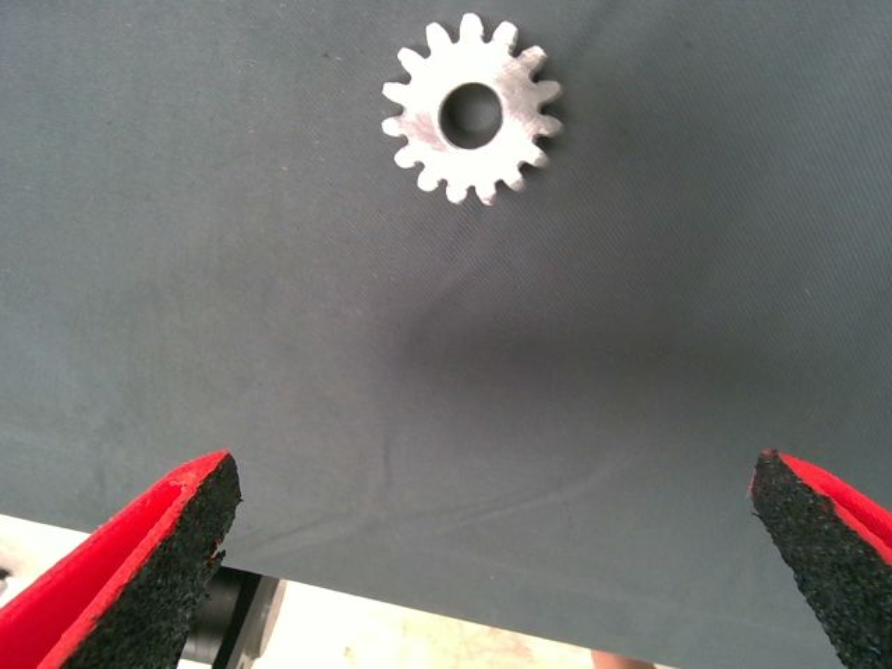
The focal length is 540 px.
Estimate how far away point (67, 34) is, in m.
0.14
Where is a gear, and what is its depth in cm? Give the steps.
Pixel: (466, 62)
Endpoints: (413, 166), (533, 46)
Size in pixels = √((533 − 413)² + (166 − 46)²) = 170 px
Real size ≈ 3.8 cm
Distance from the camera = focal length × real size / size in pixels = 540 × 3.8 / 170 = 12.1 cm
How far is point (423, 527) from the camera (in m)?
0.23
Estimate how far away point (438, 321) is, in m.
0.18
